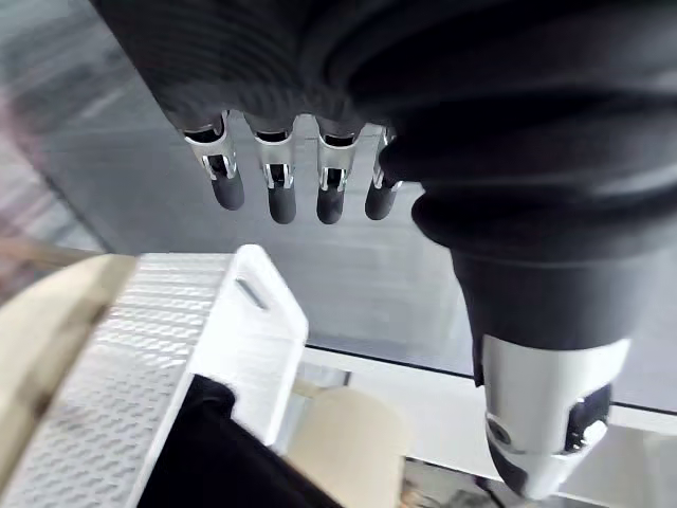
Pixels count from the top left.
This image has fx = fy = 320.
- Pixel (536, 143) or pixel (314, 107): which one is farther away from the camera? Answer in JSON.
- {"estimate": "pixel (314, 107)"}
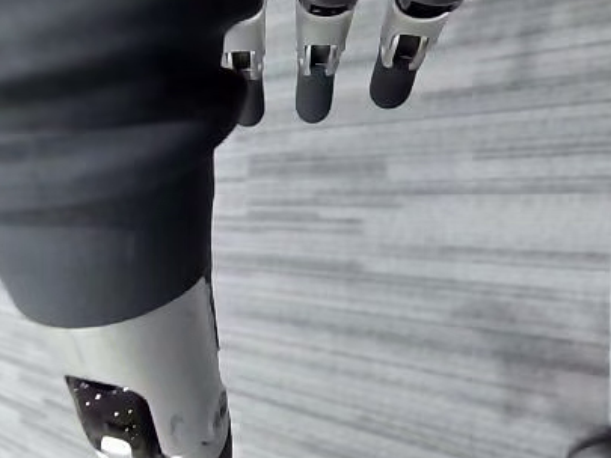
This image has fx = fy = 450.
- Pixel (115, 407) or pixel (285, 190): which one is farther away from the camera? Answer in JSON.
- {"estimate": "pixel (285, 190)"}
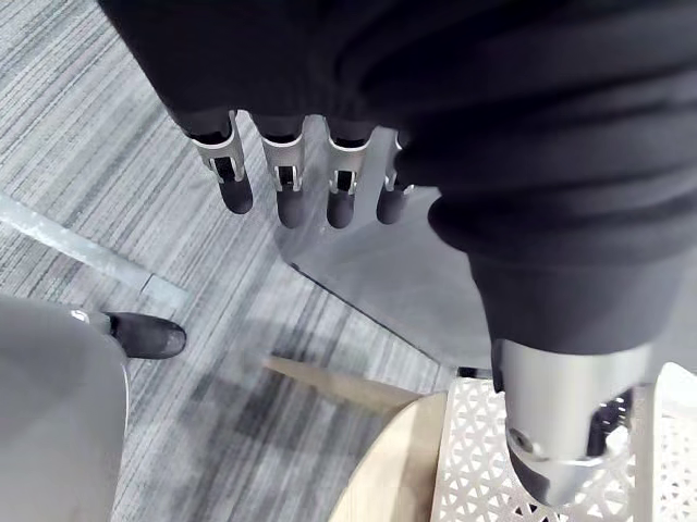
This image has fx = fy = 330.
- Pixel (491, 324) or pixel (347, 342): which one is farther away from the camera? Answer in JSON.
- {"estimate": "pixel (347, 342)"}
